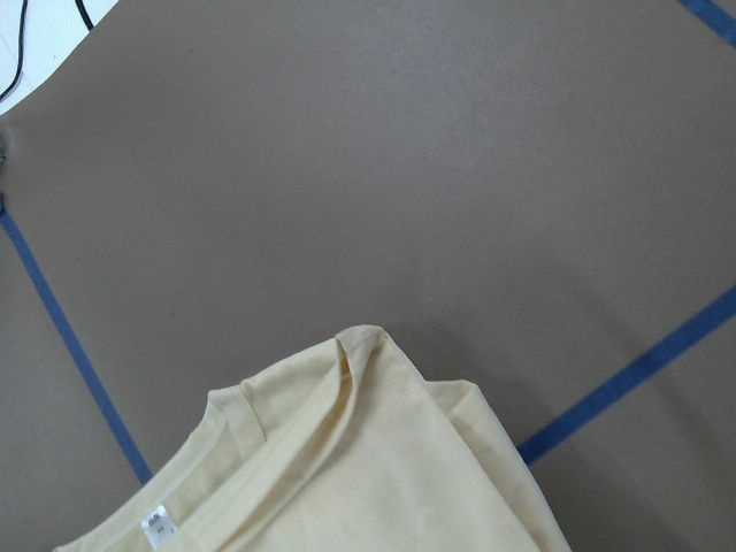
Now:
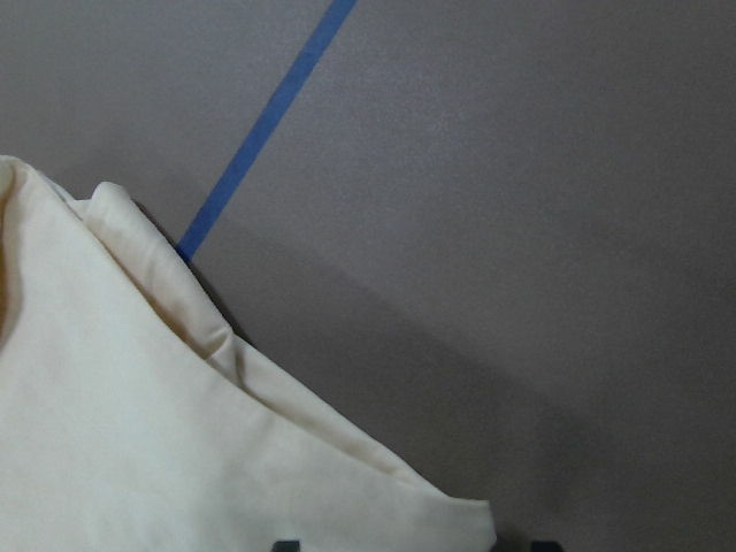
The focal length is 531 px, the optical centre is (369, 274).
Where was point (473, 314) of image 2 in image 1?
out of view
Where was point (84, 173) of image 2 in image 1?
[422, 337]
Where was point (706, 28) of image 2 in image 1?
out of view
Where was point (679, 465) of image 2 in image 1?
out of view
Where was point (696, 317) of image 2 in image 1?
out of view
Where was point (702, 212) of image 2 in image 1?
out of view
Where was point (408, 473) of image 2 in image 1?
out of view
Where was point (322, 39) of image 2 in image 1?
[710, 320]
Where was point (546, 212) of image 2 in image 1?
out of view
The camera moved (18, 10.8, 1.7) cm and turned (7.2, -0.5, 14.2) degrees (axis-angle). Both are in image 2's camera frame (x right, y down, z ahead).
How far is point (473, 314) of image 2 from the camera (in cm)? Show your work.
In image 1: out of view, so can't triangulate
Depth ≈ 18.0 cm
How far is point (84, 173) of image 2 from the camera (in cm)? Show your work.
In image 1: (422, 337)
Lens distortion: small
Corrected for the turn = (422, 337) rotated by (-7.2, 0.5, -14.2) degrees = (450, 389)
Shift in x = 450 - 84 = 366 px
Pixels from centre = 450 - 369 = 81 px
Depth = (focal length * move right - pixels from centre * move ahead) / shift = (531 * 18 - 81 * 1.7) / 366 = (9558 - 137.7) / 366 = 9420.3 / 366 = 25.7 cm
